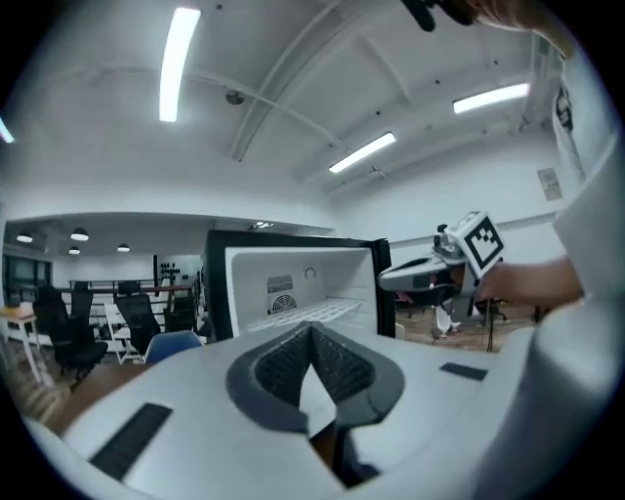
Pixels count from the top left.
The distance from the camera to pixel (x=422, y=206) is 2.42 m.
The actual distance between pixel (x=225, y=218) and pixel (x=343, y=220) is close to 2.75 m.
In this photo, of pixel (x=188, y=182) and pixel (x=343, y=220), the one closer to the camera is pixel (x=188, y=182).
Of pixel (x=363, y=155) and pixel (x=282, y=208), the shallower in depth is pixel (x=363, y=155).
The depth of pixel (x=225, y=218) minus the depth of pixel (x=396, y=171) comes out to -0.41 m.
